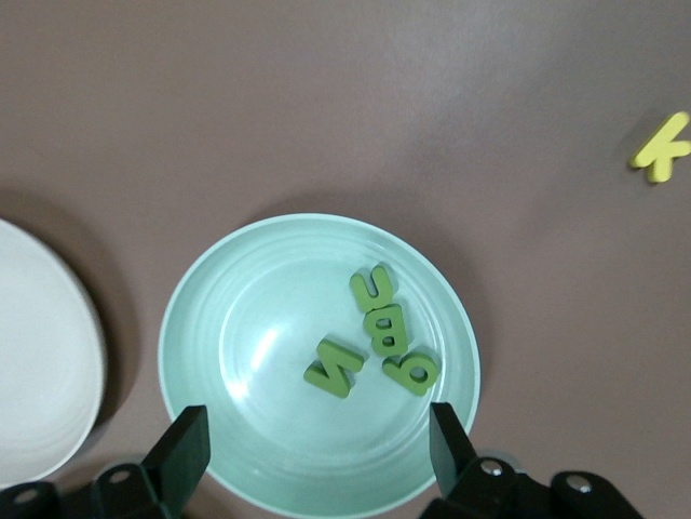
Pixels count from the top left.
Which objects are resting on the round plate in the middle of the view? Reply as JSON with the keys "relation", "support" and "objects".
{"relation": "on", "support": "mint green plate", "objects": ["green letter U", "green letter B", "green letter N", "green letter P"]}
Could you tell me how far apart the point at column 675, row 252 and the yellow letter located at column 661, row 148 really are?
The distance is about 6.3 cm.
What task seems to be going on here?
Sorting toy letters onto plates
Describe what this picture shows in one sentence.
A top-down view of a brownish-grey surface shows a mint green plate holding four green letters, part of a white plate on the left, a yellow letter K at the upper right, and two black gripper fingers at the bottom.
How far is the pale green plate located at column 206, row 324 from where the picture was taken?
The camera is 27.5 cm from the pale green plate located at column 206, row 324.
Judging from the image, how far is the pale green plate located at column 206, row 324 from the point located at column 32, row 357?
My estimate is 13.9 cm.
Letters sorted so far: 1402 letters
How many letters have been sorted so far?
1402 letters
